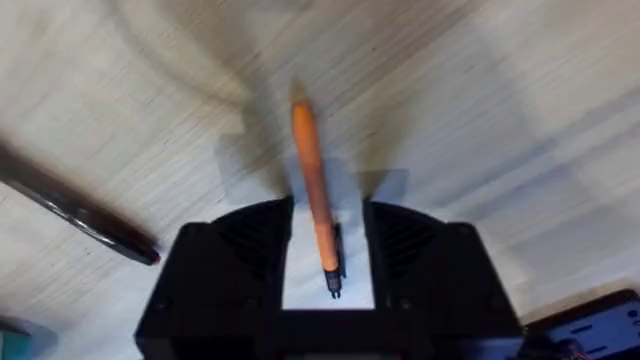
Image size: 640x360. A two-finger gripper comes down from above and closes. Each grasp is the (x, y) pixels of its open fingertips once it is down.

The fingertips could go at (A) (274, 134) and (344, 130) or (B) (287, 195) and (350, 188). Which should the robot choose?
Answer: B

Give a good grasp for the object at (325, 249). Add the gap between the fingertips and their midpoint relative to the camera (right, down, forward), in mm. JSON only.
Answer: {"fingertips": [[294, 222], [352, 214]], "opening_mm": 34, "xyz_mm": [-1, 26, 214]}

